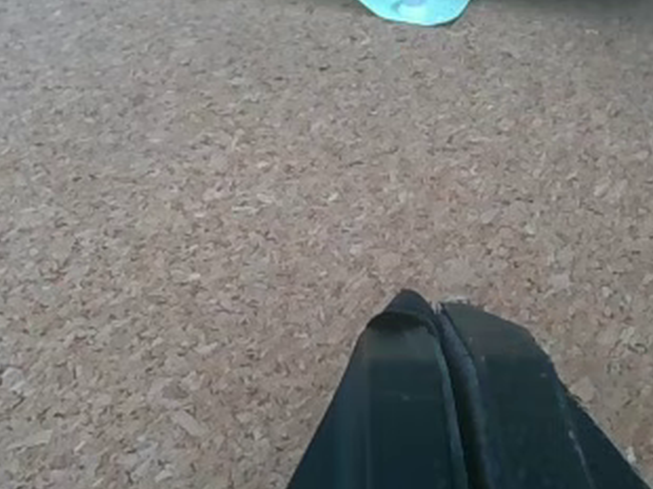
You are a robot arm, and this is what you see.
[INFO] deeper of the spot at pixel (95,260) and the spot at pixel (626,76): The spot at pixel (626,76).
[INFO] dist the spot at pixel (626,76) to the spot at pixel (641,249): 57 mm.
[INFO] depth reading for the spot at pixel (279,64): 185 mm.
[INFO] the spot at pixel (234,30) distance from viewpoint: 199 mm.
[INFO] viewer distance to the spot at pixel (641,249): 133 mm.
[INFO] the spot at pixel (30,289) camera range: 132 mm.
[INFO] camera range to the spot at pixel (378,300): 127 mm.
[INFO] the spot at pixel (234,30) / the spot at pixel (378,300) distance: 98 mm.
